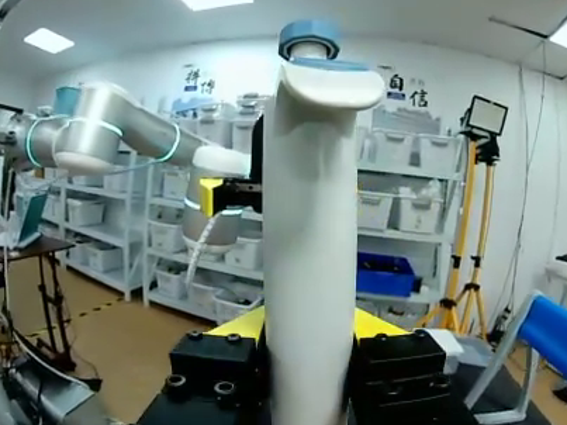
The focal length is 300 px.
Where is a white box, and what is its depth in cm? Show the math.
Pixel: (374, 206)
Endpoints: (372, 229), (376, 194)
Size in pixels = √((376 − 372)² + (229 − 194)²) = 35 px
Real size ≈ 22.3 cm
Depth = focal length × real size ÷ size in pixels = 300 × 22.3 ÷ 35 = 191.1 cm
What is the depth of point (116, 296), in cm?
222.0
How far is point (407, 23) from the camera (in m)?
2.059
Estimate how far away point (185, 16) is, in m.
2.181
